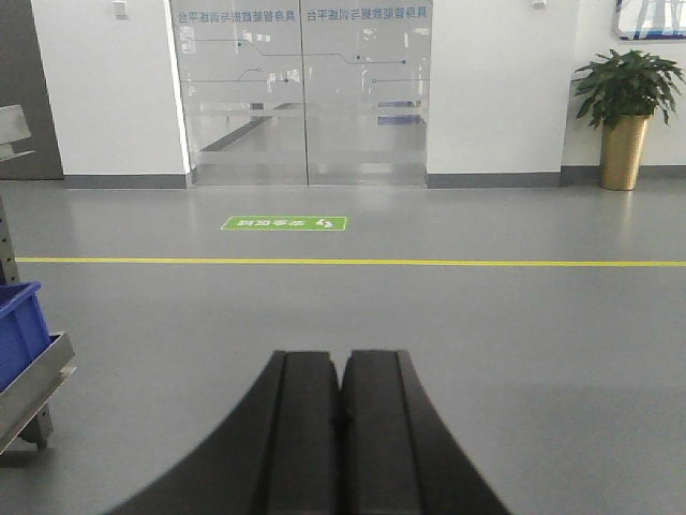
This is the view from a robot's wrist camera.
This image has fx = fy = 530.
Query: I'd like the distance from the camera to the spot at pixel x=393, y=355.
Result: Roughly 0.5 ft
Query: Which is nearer in depth, the spot at pixel x=161, y=273 or the spot at pixel x=267, y=238?
Result: The spot at pixel x=161, y=273
Query: Range to the spot at pixel x=302, y=275?
Result: Roughly 7.9 ft
Query: How far is the spot at pixel x=462, y=42 beyond the spot at pixel x=180, y=246 as seen from the camera?
Result: Roughly 2.3 ft
